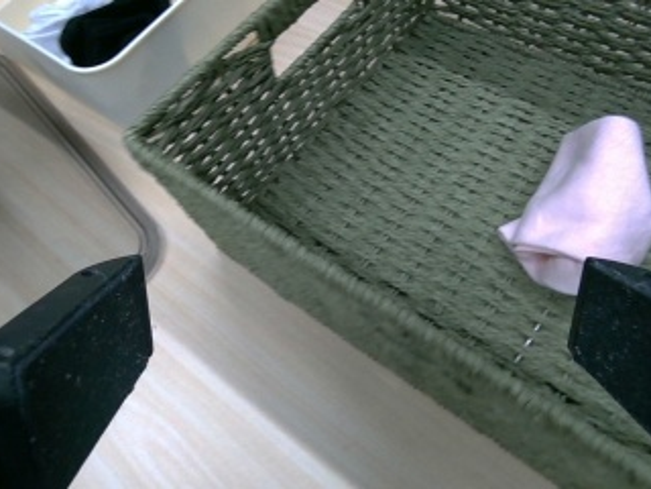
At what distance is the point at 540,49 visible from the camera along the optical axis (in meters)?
0.326

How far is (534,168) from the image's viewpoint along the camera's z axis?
0.948 feet

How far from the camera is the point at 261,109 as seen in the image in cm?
25.1

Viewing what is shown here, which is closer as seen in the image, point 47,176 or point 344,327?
point 344,327

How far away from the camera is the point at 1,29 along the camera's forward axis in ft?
0.981

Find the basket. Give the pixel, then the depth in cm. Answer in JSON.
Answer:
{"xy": [338, 153], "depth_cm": 30.8}

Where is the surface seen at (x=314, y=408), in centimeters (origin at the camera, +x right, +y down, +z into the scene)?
(-0.6, 9.2, 24.8)

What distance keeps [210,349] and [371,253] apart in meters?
0.114

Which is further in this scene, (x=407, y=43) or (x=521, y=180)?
(x=407, y=43)

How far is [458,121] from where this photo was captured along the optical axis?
31.1cm

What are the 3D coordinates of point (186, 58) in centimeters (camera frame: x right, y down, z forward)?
(-10.1, -13.5, 31.7)

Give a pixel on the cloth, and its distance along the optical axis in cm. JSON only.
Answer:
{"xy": [593, 204], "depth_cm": 22.5}

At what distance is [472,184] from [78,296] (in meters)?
0.261

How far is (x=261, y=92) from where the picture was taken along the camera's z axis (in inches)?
9.53

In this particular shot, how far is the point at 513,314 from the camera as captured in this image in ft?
0.821

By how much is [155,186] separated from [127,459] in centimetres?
18.1

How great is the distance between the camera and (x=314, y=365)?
0.257m

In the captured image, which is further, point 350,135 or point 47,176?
point 47,176

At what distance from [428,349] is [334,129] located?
0.208m
